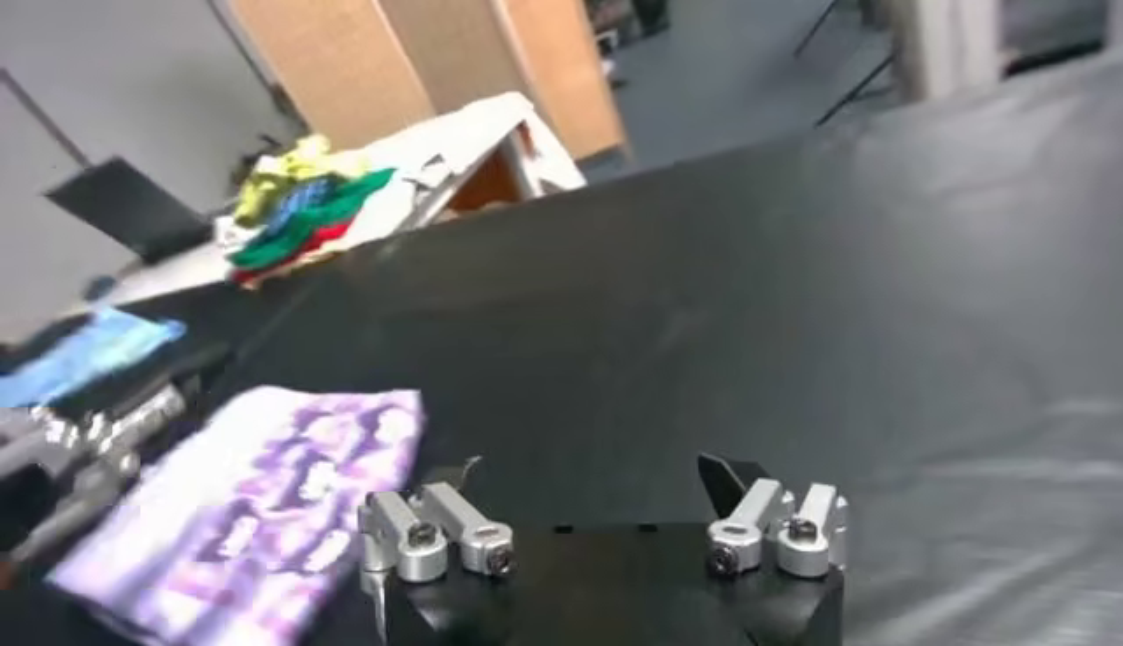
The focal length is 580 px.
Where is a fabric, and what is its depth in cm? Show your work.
Position in the image: (264, 255)
Edge pixels: (240, 267), (393, 171)
Apparent size = sqrt((393 - 240)^2 + (267 - 171)^2) = 181 px
Physical size: about 31.2 cm
Depth = focal length * physical size / apparent size = 580 * 31.2 / 181 = 100.0 cm
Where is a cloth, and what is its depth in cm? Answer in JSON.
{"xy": [111, 344], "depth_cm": 96.1}
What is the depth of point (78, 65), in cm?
299.1
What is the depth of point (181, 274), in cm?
127.8
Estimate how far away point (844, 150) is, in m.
0.478
